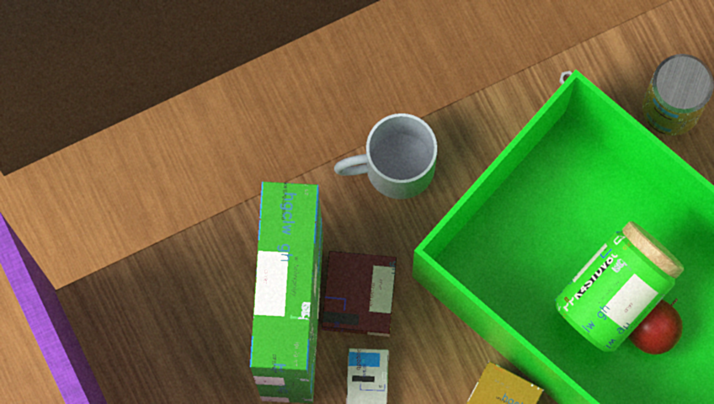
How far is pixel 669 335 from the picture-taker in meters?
2.992

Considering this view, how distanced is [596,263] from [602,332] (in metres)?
0.074

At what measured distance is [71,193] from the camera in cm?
375.0

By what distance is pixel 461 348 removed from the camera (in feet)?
10.006

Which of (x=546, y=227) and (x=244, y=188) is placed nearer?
(x=546, y=227)

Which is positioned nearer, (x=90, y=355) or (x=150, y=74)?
(x=90, y=355)

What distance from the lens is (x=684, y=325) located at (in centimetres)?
305.0

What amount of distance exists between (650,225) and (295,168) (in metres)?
0.800

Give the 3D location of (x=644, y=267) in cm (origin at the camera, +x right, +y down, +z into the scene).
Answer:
(30.4, 6.9, 292.6)

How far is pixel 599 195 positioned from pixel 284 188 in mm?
448

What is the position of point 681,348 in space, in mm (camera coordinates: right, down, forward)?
(357, 161, 3046)

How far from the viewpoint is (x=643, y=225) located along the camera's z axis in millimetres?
3072

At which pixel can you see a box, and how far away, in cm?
[359,293], 303.5 cm

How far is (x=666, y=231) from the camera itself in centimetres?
307.0

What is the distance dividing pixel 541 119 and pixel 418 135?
0.596ft

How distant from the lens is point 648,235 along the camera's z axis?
9.762 ft

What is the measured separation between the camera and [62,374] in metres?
2.613
